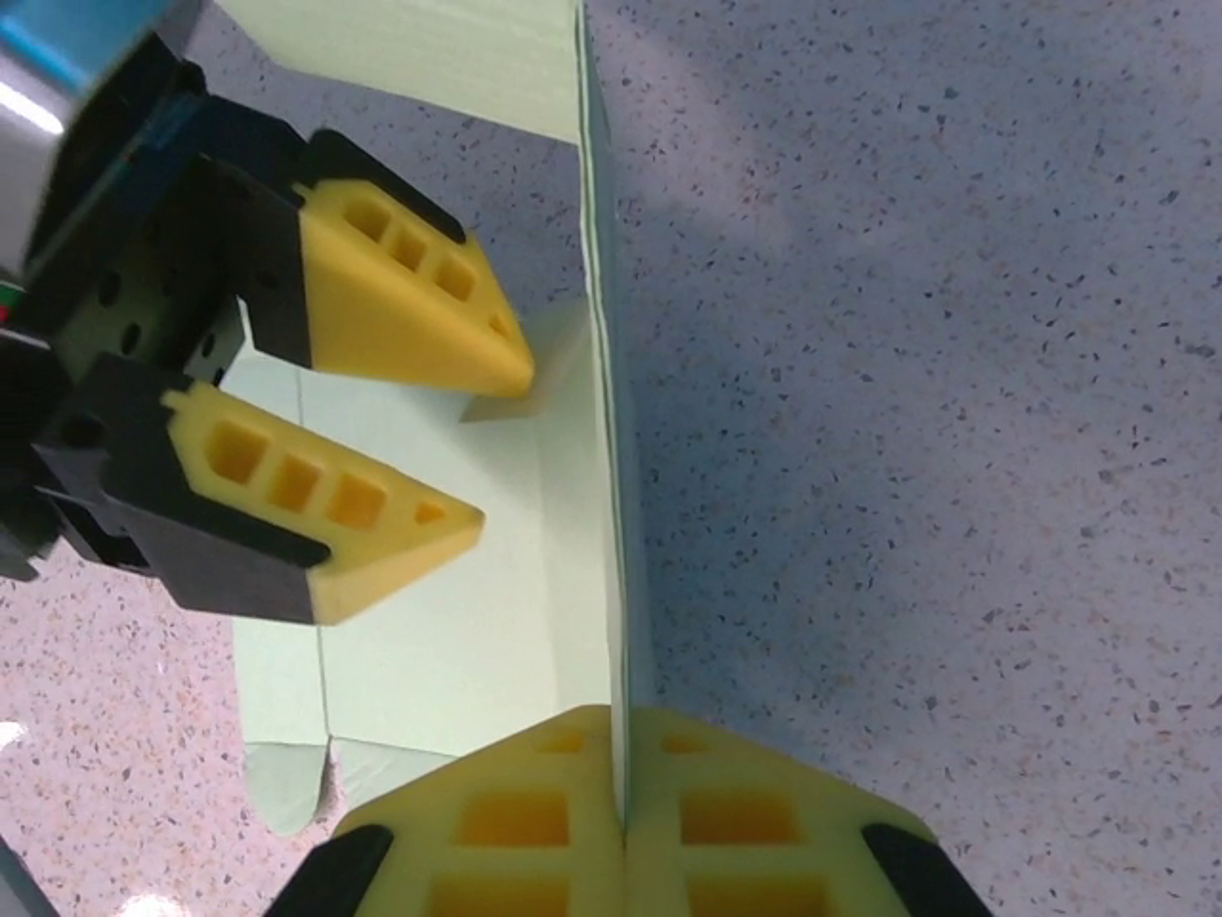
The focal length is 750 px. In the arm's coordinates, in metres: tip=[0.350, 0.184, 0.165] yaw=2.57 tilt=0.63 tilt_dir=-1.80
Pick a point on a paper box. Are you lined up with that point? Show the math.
Paper box: pixel (516, 635)
Spot straight below the gripper: (739, 632)
Offset right in the image ≈ -0.075 m
Offset up in the image ≈ -0.002 m
Image right, in the arm's axes = (cos(yaw), sin(yaw)) = (cos(2.57), sin(2.57)) = (-0.841, 0.541)
Image up, in the arm's axes = (-sin(yaw), cos(yaw)) = (-0.541, -0.841)
Move = offset right × image right + offset up × image up = -0.075 × (-0.841, 0.541) + (-0.002) × (-0.541, -0.841) = (0.064, -0.039) m
Target = tip + move = (0.350, 0.184) + (0.064, -0.039) = (0.414, 0.145) m
Length of the move = √(0.064² + (-0.039)²) = 0.075 m
Lined up (within 0.02 m)? 0.075 ≥ 0.02, so no
